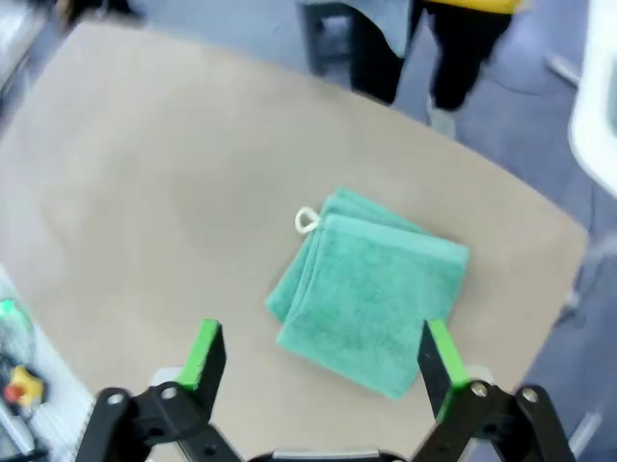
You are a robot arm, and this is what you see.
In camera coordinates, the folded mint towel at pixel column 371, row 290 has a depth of 376 mm.
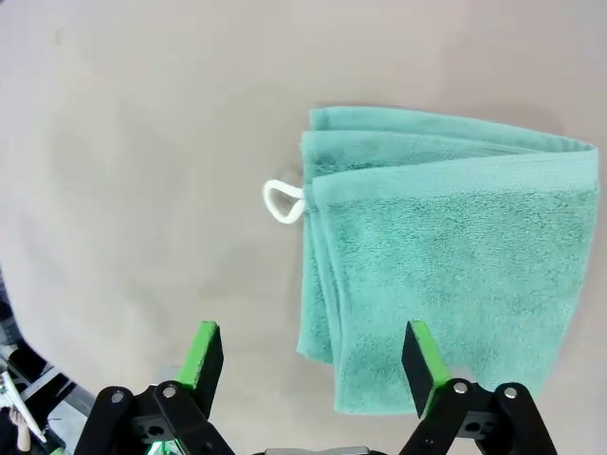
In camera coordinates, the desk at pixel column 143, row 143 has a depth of 246 mm.
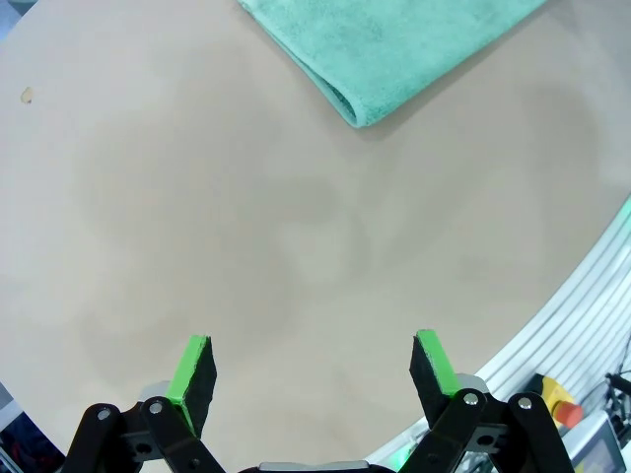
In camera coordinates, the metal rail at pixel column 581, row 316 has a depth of 475 mm.
